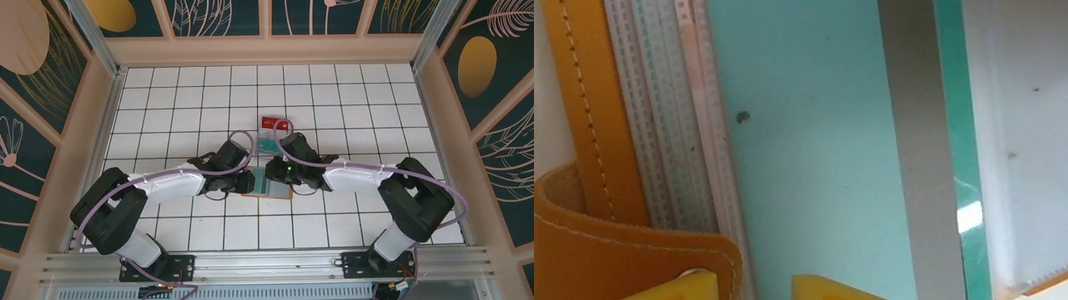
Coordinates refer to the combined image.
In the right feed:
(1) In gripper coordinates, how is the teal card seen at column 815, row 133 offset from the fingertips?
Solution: Right: 1.2 centimetres / up: 2.2 centimetres / forward: 2.2 centimetres
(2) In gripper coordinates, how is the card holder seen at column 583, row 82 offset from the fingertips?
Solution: Left: 3.2 centimetres / up: 3.4 centimetres / forward: 1.9 centimetres
